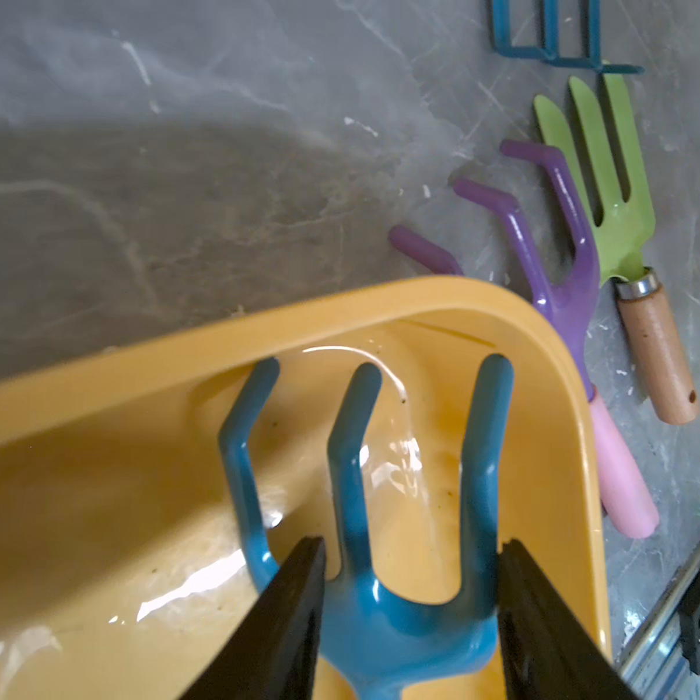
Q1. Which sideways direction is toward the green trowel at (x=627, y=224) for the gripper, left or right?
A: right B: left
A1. A

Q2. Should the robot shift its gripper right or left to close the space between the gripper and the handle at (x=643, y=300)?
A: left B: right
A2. B

